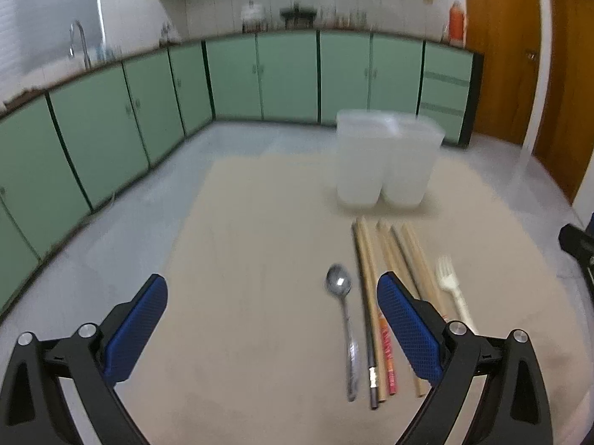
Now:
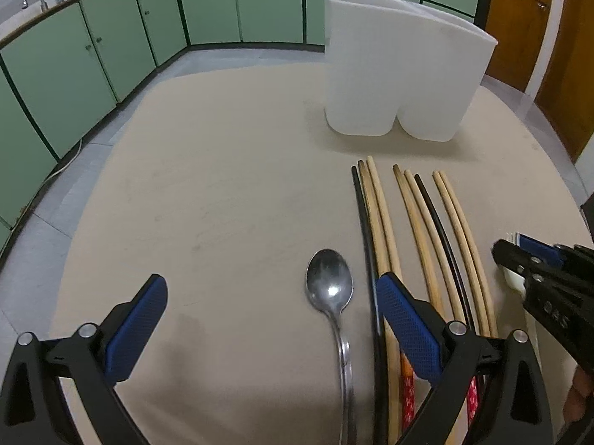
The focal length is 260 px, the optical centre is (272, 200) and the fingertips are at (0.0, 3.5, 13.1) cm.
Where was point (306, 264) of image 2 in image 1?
[325, 272]
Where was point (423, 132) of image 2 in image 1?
[398, 201]
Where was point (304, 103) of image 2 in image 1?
[320, 185]
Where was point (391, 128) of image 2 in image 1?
[377, 200]
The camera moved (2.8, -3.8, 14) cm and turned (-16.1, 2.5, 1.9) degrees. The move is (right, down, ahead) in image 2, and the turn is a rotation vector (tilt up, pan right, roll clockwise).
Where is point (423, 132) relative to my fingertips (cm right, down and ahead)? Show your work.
Same point in image 1: (398, 201)
Lens distortion: too large to triangulate
Depth by eye: about 21.6 cm
Right of the camera: about 14.7 cm
Down from the camera: about -6.6 cm
Offset = (right, down, depth) - fingertips = (14.7, -6.6, 21.6) - (0.0, 3.5, 13.1) = (14.7, -10.1, 8.5) cm
Between the fingers? no
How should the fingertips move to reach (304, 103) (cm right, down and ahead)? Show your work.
Same point in image 1: (320, 185)
Lens distortion: small
Corrected for the turn = (320, 185) rotated by (16.1, -2.5, -1.9) degrees = (309, 107)
Shift in x = 309 - 304 = 5 px, too small to triangulate
Depth by eye: about 26.0 cm
Right of the camera: about 3.3 cm
Down from the camera: about -10.3 cm
Offset = (right, down, depth) - fingertips = (3.3, -10.3, 26.0) - (0.0, 3.5, 13.1) = (3.3, -13.8, 12.9) cm
Between the fingers? no
